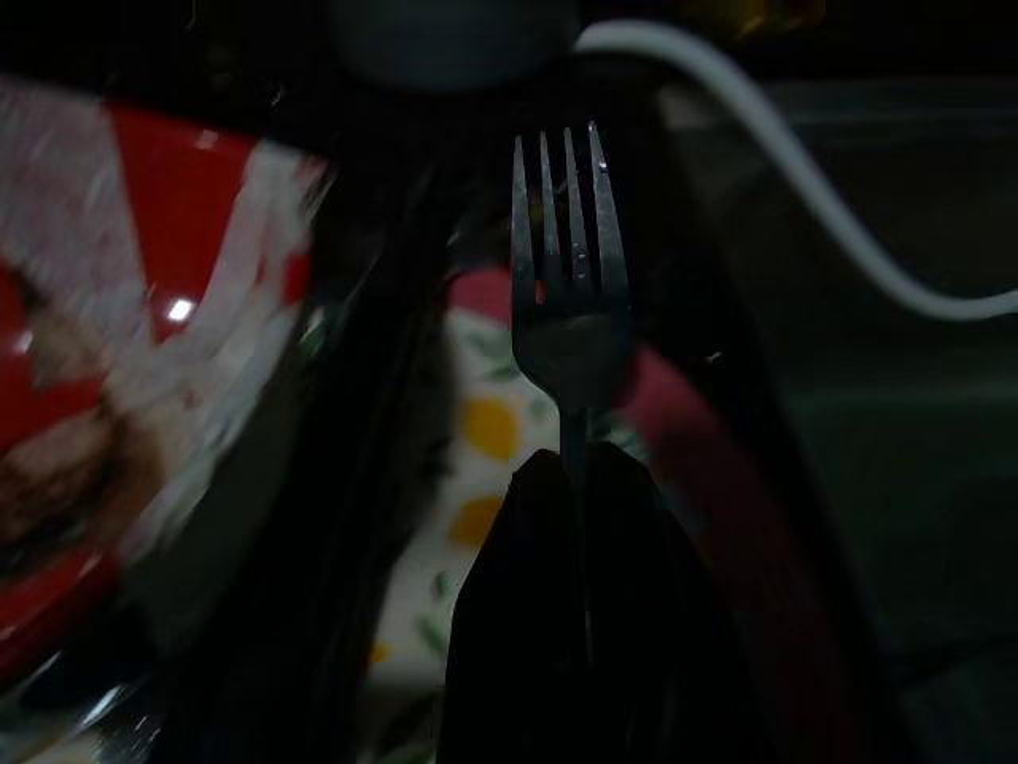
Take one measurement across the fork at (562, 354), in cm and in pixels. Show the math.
Physical size ≈ 2.5 cm
Edges: (515, 359), (634, 347)
Size in the image = √((634 - 515)² + (359 - 347)²) = 120 px
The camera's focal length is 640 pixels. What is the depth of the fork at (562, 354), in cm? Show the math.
Depth = focal length × physical size / size in the image = 640 × 2.5 / 120 = 13.3 cm
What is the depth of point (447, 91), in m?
0.246
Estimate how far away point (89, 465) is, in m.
0.141
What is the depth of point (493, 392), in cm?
14.7
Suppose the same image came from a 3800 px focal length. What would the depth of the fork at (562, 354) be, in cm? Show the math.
Depth = focal length × physical size / size in the image = 3800 × 2.5 / 120 = 79.2 cm
